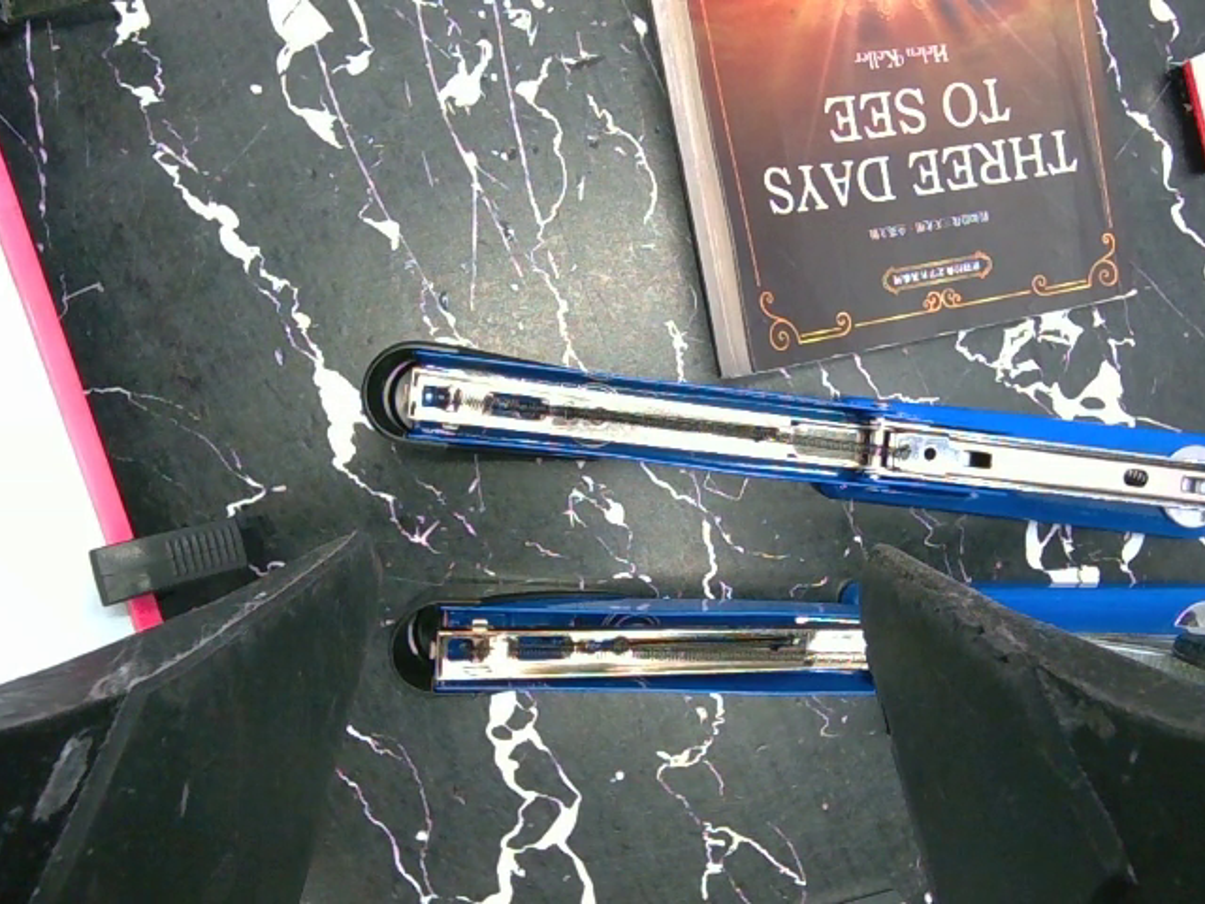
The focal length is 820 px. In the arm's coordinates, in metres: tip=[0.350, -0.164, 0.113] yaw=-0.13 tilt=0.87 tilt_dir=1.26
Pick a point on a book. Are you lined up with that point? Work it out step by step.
Book: at (891, 145)
Spot straight below the gripper: (551, 510)
Error right in the picture ≈ 0.102 m
Error up in the picture ≈ 0.110 m
Picture right, in the arm's axes = (cos(yaw), sin(yaw)) = (cos(-0.13), sin(-0.13)) = (0.992, -0.130)
Picture up, in the arm's axes = (-sin(yaw), cos(yaw)) = (0.130, 0.992)
Move = error right * picture right + error up * picture up = 0.102 * (0.992, -0.130) + 0.110 * (0.130, 0.992) = (0.115, 0.096) m
New position = tip + move = (0.350, -0.164) + (0.115, 0.096) = (0.465, -0.068) m
Length of the move = sqrt(0.115^2 + 0.096^2) = 0.150 m
Lined up (within 0.02 m)? 0.150 >= 0.02, so no
